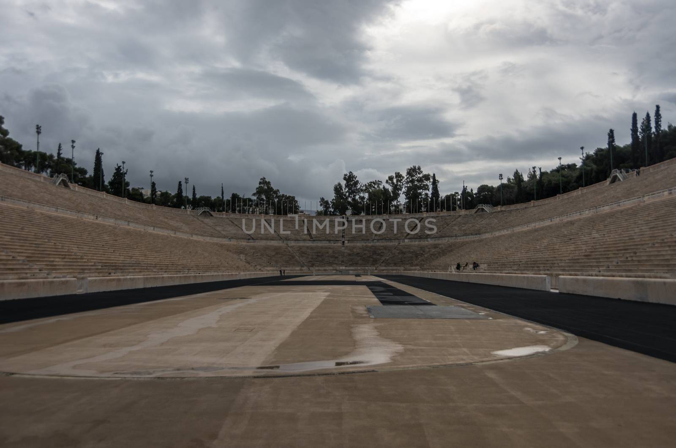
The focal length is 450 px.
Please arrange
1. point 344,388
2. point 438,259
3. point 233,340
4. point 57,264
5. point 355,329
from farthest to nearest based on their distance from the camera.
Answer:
point 438,259 > point 57,264 > point 355,329 > point 233,340 > point 344,388

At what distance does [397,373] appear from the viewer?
20.5 ft

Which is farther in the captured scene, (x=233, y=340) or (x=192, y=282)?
(x=192, y=282)

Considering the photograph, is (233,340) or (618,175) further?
(618,175)

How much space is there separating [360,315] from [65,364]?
331 inches

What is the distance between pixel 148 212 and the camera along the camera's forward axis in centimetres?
7281

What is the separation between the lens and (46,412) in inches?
178

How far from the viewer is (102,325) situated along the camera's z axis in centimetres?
1127

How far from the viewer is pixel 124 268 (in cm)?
3644

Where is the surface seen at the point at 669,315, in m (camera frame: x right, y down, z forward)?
(9.55, 2.62, 13.03)

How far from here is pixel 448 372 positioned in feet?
20.5

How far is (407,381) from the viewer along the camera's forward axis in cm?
576

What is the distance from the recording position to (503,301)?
19109 millimetres

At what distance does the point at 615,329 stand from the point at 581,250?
90.6 ft

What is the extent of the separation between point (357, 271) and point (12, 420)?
74275 millimetres

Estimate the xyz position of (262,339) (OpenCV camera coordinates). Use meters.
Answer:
(-1.52, 2.32, 9.15)

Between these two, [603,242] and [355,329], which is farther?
[603,242]

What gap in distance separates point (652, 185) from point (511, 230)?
2203 cm

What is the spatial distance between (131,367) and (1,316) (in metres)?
9.50

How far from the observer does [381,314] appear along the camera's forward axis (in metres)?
13.8

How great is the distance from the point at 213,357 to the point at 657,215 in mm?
36054

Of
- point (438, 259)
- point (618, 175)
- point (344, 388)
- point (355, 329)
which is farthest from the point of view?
point (438, 259)

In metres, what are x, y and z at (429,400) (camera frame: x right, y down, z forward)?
(0.99, 1.91, 4.91)
